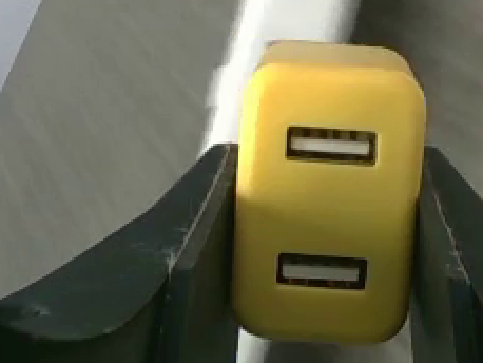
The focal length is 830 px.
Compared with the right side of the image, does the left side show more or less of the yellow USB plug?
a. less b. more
a.
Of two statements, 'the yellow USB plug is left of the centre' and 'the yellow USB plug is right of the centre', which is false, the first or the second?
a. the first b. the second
a.
